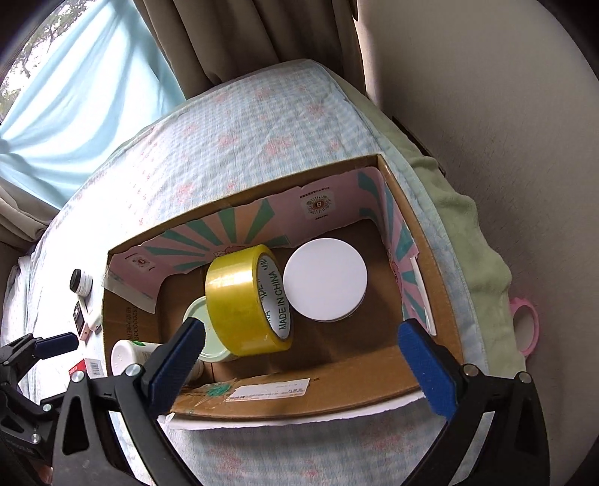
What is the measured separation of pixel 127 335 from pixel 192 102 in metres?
0.559

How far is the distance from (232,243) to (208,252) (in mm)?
35

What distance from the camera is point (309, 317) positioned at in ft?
0.564

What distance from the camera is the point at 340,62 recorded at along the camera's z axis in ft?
1.610

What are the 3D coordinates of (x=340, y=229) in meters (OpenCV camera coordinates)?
(0.044, -0.028, 0.245)

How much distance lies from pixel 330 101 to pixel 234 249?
1.037ft

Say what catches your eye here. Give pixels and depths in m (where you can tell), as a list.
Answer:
- white-lidded jar [325,279]: 0.179 m
- red-and-white packet [88,368]
- yellow tape roll [240,303]: 0.155 m
- white-capped bottle [125,357]: 0.142 m
- cardboard box [442,299]: 0.116 m
- small black-lidded jar [81,282]

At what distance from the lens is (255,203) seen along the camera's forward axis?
0.182 metres

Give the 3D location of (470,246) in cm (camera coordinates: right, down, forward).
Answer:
(20.4, -1.1, 21.9)

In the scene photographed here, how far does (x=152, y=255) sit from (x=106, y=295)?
7.7cm

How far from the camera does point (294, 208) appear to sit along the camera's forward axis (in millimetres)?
195

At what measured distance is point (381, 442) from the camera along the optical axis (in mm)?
157

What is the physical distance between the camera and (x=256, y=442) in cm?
18.3

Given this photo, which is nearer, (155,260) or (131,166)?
(155,260)

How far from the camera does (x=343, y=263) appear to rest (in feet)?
0.592

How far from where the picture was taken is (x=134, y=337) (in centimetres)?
20.9

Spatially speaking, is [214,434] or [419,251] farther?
[214,434]

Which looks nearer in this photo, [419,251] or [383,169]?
[419,251]
